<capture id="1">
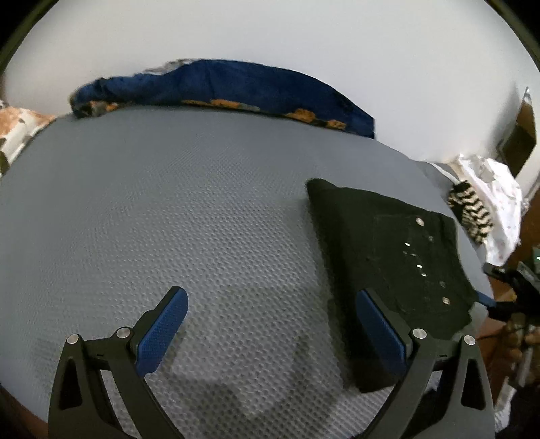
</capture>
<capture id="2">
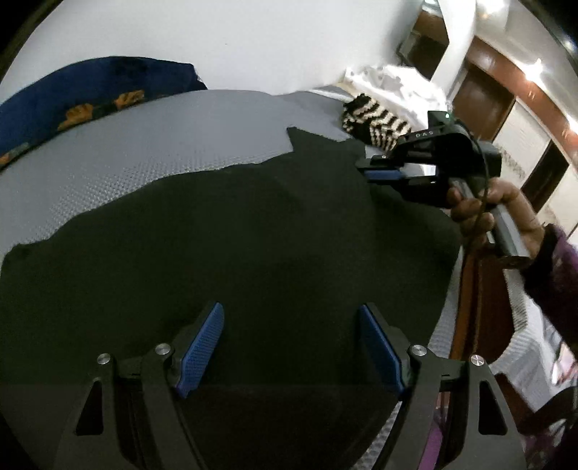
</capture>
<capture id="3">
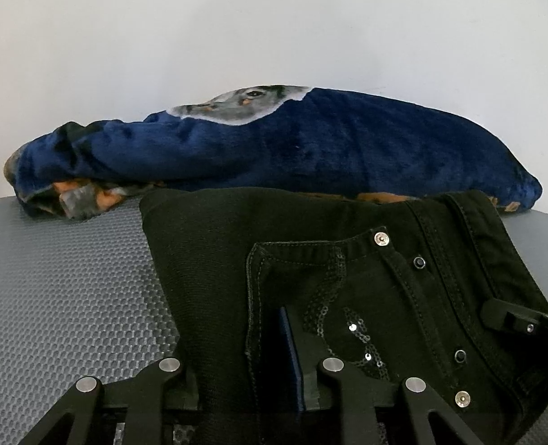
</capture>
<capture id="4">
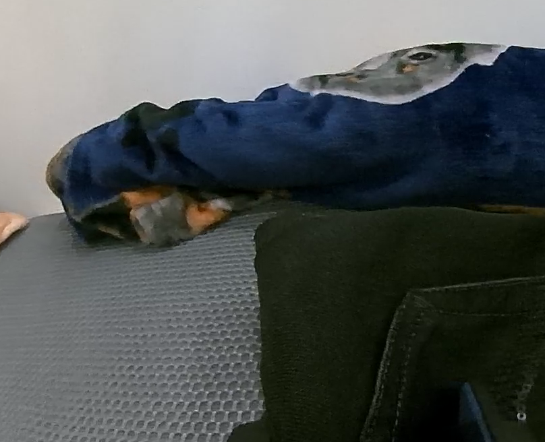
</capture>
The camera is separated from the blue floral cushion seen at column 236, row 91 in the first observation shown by 365 mm.
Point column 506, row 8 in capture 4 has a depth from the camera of 259 mm.
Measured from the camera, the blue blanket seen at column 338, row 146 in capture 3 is 236 mm away.
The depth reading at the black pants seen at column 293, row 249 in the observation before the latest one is 137 mm.
